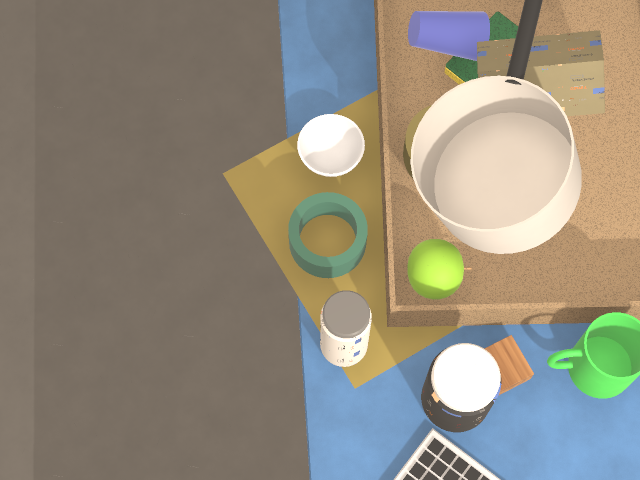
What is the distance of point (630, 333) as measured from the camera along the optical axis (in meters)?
1.62

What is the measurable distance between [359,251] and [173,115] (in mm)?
927

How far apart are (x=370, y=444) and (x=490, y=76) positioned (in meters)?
0.49

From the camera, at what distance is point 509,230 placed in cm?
154.2

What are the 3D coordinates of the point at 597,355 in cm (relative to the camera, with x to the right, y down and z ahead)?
(35.9, 15.0, 167.2)

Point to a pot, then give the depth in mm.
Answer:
(499, 157), 1679 mm

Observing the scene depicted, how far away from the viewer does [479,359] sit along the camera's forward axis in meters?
1.54

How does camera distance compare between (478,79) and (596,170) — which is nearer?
(478,79)

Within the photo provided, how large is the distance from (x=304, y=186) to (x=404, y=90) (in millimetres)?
199

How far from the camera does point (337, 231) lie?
1.73 meters

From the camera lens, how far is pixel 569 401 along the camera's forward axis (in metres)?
1.66

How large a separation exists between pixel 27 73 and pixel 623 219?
50.97 inches

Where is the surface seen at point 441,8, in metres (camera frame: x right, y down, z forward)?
(0.173, -0.330, 1.840)

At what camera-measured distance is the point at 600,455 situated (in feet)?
5.36

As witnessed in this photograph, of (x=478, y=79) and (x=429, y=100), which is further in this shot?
(x=429, y=100)

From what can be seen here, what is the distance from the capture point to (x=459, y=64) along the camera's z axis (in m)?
1.78

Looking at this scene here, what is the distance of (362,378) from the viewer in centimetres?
166.5

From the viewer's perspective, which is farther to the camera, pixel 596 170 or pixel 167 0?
pixel 167 0

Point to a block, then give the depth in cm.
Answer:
(510, 363), 164.2 cm
